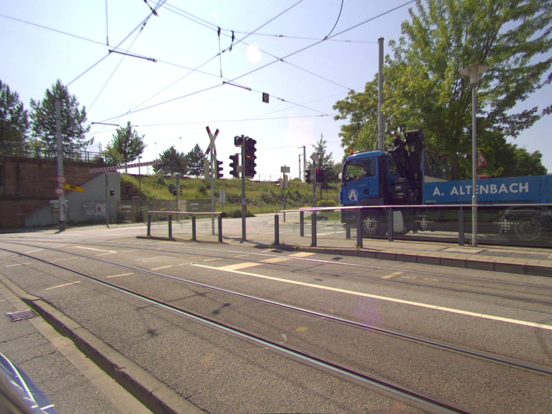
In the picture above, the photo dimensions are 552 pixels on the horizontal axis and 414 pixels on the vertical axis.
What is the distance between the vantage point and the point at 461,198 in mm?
9680

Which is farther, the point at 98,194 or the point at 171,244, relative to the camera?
the point at 98,194

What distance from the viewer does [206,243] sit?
12796mm

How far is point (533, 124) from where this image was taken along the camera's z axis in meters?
11.6

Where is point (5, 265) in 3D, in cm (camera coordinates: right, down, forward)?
(-705, 149, 934)

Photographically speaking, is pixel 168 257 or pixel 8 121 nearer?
pixel 168 257

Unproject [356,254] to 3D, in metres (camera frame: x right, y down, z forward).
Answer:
(2.00, 1.14, 8.42)

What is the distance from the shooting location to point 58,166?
104 feet

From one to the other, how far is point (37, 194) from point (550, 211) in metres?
35.3

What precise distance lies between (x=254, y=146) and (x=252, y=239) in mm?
3396

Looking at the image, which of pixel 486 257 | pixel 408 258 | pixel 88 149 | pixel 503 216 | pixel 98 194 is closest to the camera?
pixel 486 257

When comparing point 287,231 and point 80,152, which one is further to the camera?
point 80,152

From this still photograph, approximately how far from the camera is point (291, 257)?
29.6ft

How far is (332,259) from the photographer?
27.3 ft

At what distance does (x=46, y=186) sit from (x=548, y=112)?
35578 mm

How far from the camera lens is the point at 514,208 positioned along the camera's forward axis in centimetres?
883

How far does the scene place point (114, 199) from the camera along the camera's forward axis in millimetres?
35383

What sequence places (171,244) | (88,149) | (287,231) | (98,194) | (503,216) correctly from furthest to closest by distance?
(88,149) → (98,194) → (287,231) → (171,244) → (503,216)

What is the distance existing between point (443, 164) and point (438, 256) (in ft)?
19.0

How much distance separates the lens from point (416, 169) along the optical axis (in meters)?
11.4

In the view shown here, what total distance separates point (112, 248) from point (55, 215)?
75.9ft

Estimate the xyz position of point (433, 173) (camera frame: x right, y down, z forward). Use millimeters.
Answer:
(5170, -1062, 11065)

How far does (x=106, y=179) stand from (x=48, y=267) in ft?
94.3
